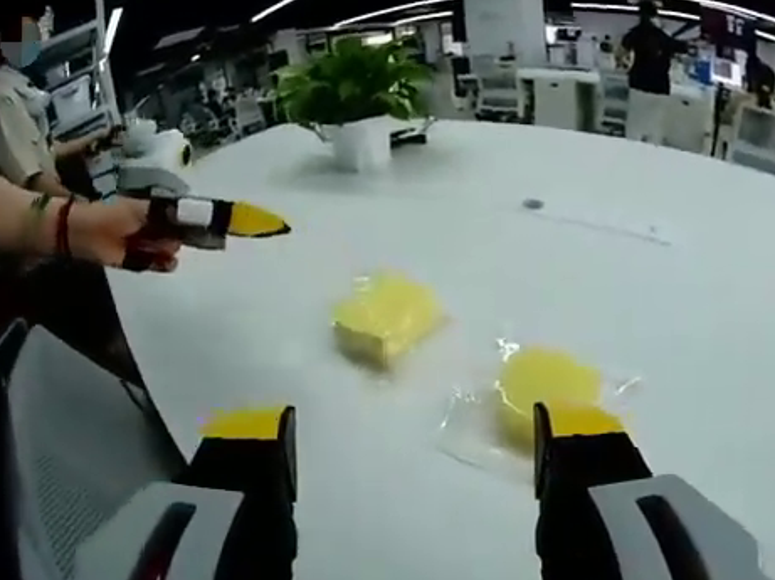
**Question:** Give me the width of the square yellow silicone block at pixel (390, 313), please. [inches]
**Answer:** ~4.2 in.

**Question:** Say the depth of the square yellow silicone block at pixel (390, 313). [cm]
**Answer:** ~33.7 cm.

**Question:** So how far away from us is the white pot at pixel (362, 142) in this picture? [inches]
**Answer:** ~31.6 in.

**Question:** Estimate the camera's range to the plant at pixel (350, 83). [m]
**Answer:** ~0.692 m.

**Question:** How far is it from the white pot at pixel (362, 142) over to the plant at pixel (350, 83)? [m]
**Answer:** ~0.151 m.

